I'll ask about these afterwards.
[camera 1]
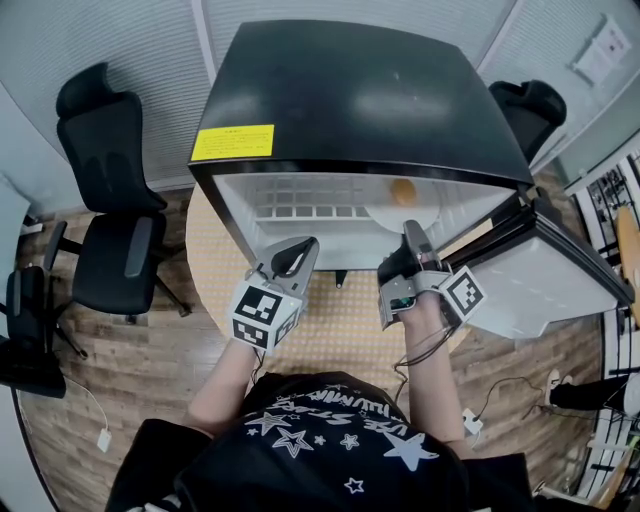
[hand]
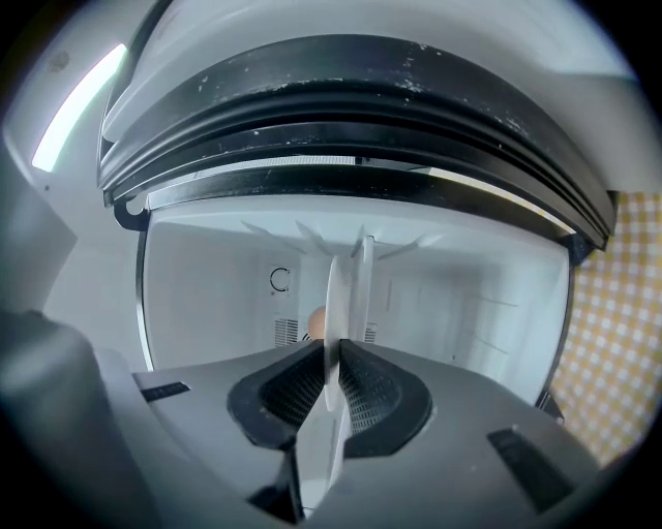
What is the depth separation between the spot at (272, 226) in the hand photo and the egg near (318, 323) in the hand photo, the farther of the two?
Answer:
3.5 centimeters
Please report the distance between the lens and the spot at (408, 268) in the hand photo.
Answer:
27.5 centimeters
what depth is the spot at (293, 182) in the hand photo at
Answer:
7.7 centimeters
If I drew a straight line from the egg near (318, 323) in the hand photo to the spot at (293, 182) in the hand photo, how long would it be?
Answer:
11.8 centimeters
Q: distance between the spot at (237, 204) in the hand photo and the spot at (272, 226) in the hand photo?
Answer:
2.9 centimeters
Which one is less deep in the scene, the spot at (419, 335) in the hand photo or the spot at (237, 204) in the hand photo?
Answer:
The spot at (237, 204) in the hand photo
